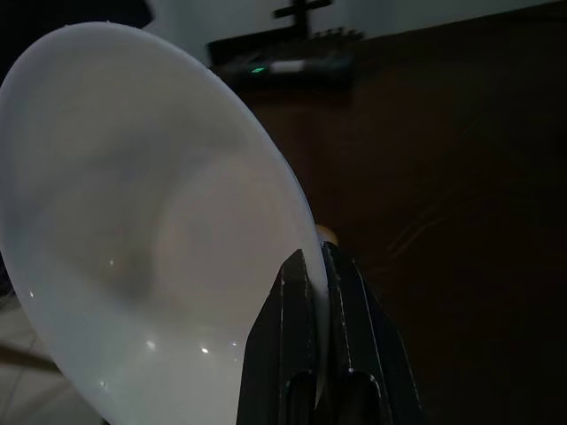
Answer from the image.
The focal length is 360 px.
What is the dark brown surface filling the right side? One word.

Table

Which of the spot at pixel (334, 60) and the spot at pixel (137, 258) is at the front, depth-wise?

spot at pixel (137, 258)

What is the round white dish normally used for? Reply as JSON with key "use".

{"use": "serving food"}

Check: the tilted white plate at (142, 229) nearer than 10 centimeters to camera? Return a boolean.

False

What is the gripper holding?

A white plate or shallow bowl

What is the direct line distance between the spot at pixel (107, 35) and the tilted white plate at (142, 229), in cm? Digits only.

8.3

